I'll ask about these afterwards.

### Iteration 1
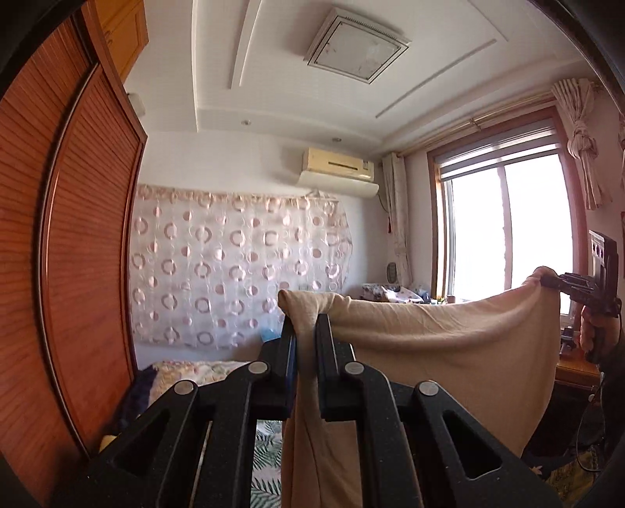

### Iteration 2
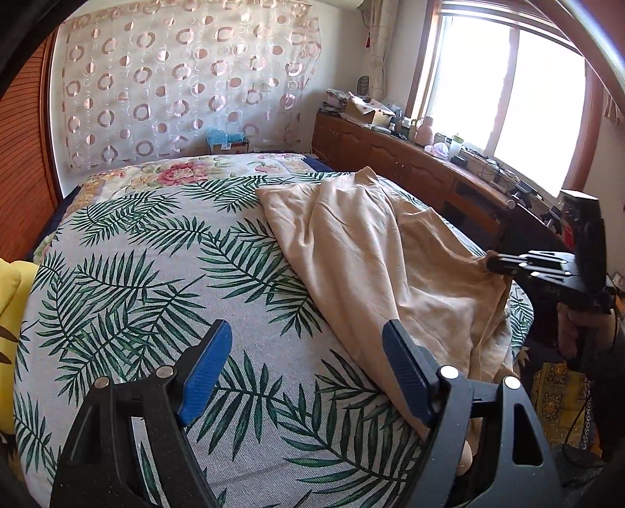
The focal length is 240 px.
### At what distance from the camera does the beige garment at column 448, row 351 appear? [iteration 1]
The photo places the beige garment at column 448, row 351 at a depth of 0.12m.


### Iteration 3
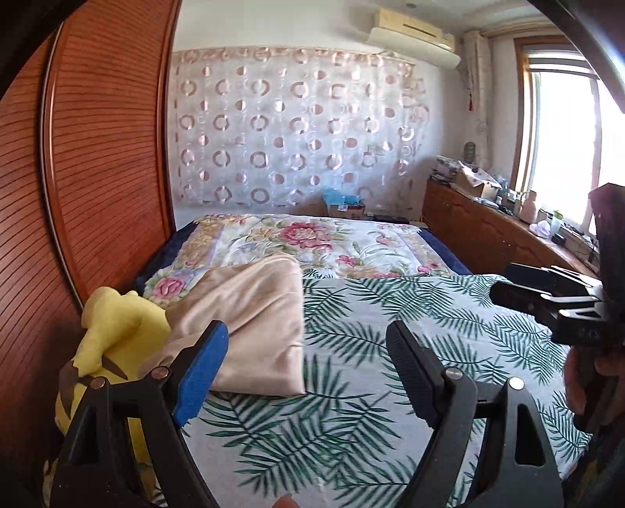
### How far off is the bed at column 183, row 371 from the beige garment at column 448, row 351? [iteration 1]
A string stretched from the beige garment at column 448, row 351 to the bed at column 183, row 371 would measure 1.44m.

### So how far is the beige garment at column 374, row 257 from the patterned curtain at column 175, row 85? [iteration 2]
The direct distance between the beige garment at column 374, row 257 and the patterned curtain at column 175, row 85 works out to 1.93m.

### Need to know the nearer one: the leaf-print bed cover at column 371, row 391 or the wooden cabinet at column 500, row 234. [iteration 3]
Between the leaf-print bed cover at column 371, row 391 and the wooden cabinet at column 500, row 234, the one more in the foreground is the leaf-print bed cover.

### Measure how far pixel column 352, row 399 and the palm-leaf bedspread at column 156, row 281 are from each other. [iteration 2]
The segment joining pixel column 352, row 399 and the palm-leaf bedspread at column 156, row 281 has a length of 0.19m.

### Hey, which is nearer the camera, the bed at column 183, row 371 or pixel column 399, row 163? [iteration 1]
Of the bed at column 183, row 371 and pixel column 399, row 163, the one in front from the camera's view is the bed at column 183, row 371.

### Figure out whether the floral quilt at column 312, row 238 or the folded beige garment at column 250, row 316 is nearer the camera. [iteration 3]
Looking at the folded beige garment at column 250, row 316 and the floral quilt at column 312, row 238, the camera sits closer to the folded beige garment.

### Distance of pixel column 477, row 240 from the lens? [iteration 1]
Seen from the camera, pixel column 477, row 240 lies at a depth of 1.62m.

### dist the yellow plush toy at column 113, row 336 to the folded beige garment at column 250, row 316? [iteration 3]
Measured point to point, the yellow plush toy at column 113, row 336 and the folded beige garment at column 250, row 316 are 0.29m apart.

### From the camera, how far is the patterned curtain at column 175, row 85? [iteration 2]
The estimated depth of the patterned curtain at column 175, row 85 from the camera is 1.23m.

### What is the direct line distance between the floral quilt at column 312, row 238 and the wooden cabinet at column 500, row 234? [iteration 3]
The vector from the floral quilt at column 312, row 238 to the wooden cabinet at column 500, row 234 has a length of 1.19m.

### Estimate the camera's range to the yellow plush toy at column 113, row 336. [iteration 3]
The z-distance from the camera to the yellow plush toy at column 113, row 336 is 0.31m.

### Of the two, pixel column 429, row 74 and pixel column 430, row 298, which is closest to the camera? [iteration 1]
Depth-wise, of pixel column 429, row 74 and pixel column 430, row 298, the nearer is pixel column 429, row 74.

